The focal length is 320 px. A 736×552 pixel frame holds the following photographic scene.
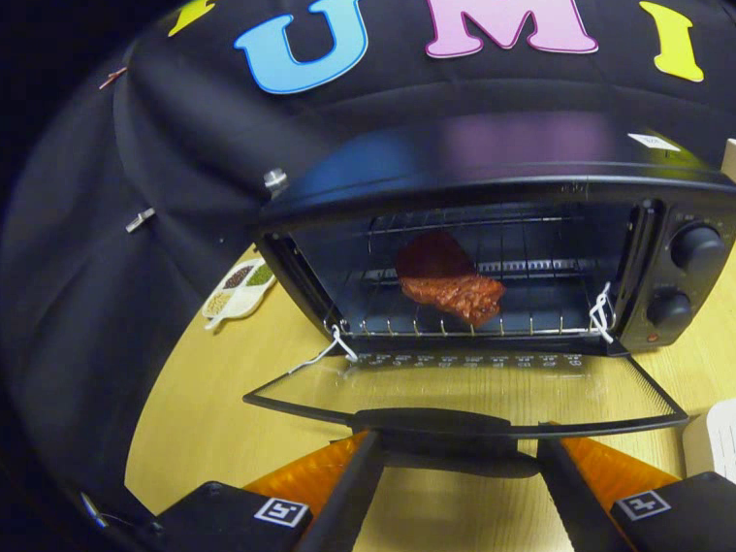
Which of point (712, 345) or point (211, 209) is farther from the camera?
point (211, 209)

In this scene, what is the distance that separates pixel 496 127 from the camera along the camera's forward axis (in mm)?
242

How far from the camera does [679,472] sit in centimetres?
9.9

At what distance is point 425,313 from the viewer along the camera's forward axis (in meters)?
0.318

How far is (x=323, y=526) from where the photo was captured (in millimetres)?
63

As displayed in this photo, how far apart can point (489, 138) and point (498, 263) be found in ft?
0.495

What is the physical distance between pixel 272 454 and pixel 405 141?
15.00 inches

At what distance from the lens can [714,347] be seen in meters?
0.159

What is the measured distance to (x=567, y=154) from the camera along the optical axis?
15.6 centimetres

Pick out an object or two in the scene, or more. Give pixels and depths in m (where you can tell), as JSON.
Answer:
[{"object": "wooden table", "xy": [212, 401], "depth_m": 0.385}, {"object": "black toaster oven", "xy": [503, 236]}, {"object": "wire rack", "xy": [406, 323]}]

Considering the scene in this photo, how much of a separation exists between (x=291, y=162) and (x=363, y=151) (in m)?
0.521

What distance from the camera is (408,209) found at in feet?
0.593

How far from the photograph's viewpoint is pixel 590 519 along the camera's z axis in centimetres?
4.6

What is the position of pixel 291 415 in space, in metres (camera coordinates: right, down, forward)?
(-0.093, 0.167, 0.310)

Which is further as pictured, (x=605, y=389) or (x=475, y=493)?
(x=605, y=389)

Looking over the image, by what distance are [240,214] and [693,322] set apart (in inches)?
38.89

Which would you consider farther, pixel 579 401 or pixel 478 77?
pixel 478 77

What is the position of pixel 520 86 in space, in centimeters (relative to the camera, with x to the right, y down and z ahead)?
(27.3, -47.1, 49.8)
